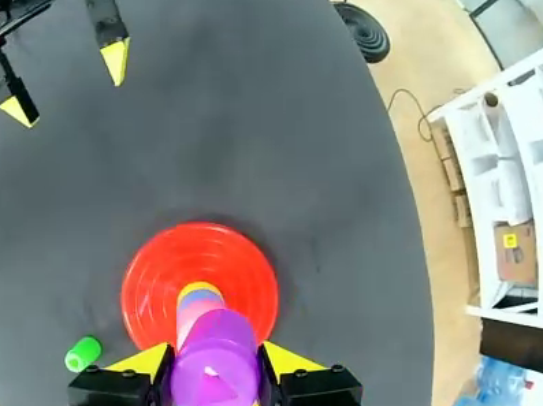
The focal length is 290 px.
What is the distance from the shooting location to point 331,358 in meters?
0.320

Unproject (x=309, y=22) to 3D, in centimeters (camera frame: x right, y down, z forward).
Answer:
(7.2, -29.0, 39.6)

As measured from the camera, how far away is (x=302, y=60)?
378 mm

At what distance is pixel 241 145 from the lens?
335mm

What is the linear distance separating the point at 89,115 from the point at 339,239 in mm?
346

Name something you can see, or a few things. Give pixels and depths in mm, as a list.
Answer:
- green cylinder (82, 353): 215 mm
- purple cylinder (212, 371): 92 mm

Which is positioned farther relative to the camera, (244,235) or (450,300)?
(450,300)

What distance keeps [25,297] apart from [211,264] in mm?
241

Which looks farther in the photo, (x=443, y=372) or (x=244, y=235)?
(x=443, y=372)

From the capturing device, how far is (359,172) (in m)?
0.369

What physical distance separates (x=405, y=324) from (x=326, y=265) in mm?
158

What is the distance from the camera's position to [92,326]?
0.258 meters

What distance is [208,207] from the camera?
1.032ft

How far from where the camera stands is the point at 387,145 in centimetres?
38.8

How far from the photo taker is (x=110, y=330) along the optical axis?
263 mm

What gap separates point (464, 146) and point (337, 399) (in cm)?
155.1

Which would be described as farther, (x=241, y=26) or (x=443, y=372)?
(x=443, y=372)

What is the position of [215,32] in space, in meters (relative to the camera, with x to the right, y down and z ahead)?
(-0.068, -0.246, 0.354)
